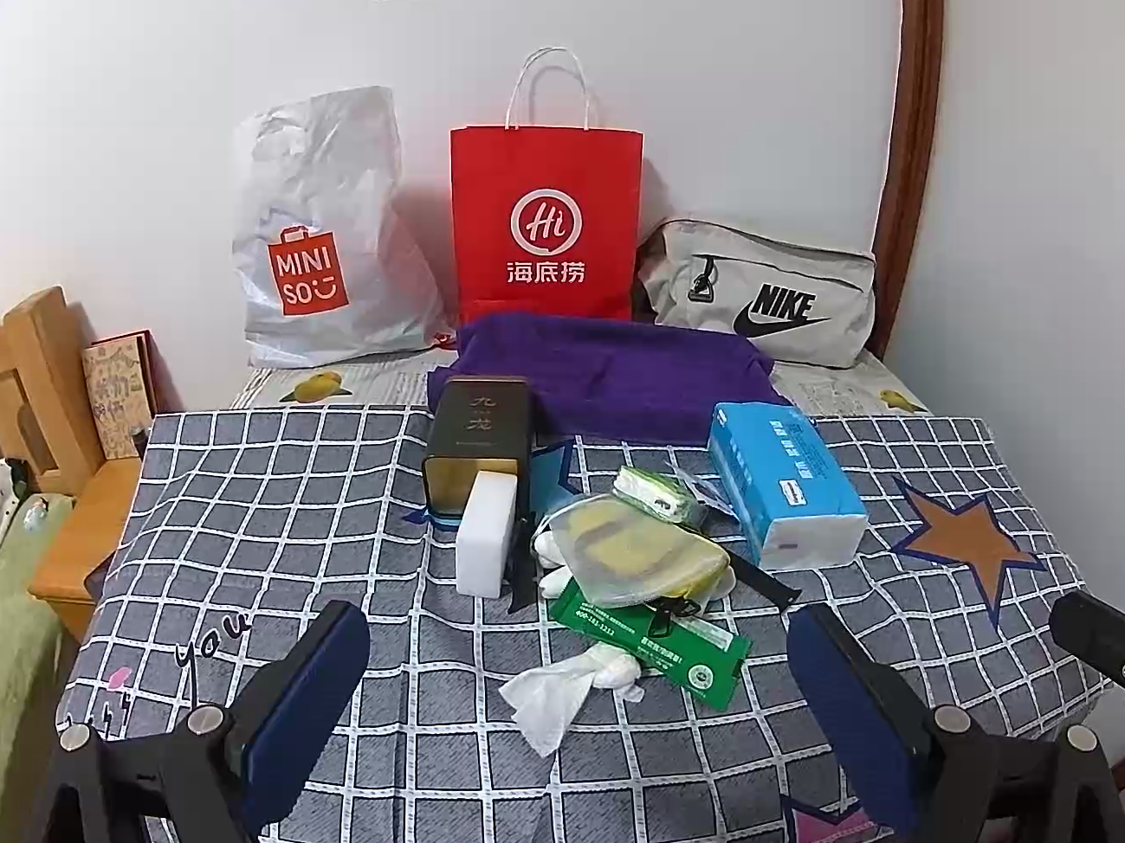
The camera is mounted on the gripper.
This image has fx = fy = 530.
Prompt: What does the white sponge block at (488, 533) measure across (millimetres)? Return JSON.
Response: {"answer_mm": 34}

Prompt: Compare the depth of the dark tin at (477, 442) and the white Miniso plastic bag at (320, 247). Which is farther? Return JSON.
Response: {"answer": "white Miniso plastic bag"}

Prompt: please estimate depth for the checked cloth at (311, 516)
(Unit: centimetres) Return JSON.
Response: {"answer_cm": 39.7}

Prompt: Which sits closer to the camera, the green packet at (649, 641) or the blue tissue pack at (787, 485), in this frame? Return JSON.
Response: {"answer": "green packet"}

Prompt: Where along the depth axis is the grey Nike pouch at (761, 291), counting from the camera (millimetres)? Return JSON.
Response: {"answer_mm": 643}

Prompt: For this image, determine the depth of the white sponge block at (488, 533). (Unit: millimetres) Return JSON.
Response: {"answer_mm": 330}

